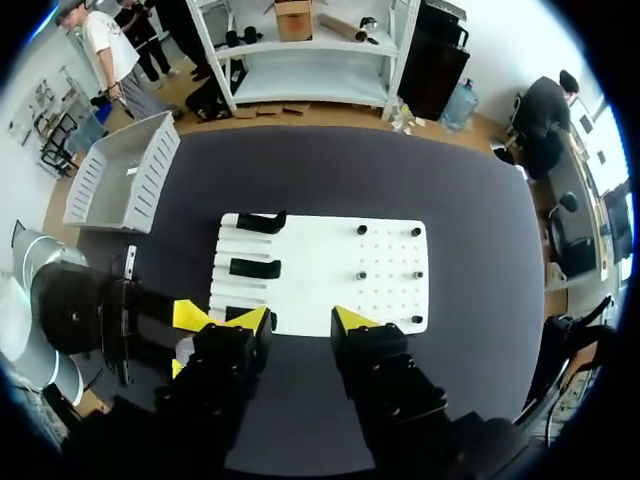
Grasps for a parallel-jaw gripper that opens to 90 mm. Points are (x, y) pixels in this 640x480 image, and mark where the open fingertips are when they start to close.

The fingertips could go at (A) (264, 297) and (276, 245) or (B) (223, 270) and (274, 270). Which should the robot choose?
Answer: A

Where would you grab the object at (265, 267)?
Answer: [[257, 287], [260, 254]]

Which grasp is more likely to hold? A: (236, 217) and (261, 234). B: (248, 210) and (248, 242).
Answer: B

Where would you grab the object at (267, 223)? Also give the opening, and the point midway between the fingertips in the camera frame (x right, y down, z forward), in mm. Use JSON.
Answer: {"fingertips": [[262, 241], [266, 211]], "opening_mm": 42, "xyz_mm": [-58, -10, 279]}

